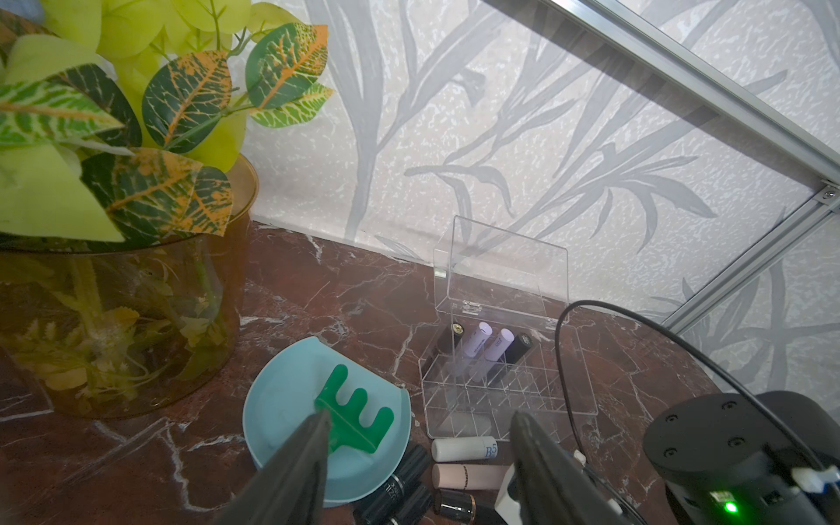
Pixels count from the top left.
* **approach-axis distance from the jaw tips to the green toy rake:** 0.12m
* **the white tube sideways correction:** 0.05m to the right
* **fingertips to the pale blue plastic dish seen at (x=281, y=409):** 0.23m
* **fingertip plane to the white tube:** 0.12m
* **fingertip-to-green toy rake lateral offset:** 0.06m to the left
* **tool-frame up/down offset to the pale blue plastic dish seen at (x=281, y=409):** 0.15m down
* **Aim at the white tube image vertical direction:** Down
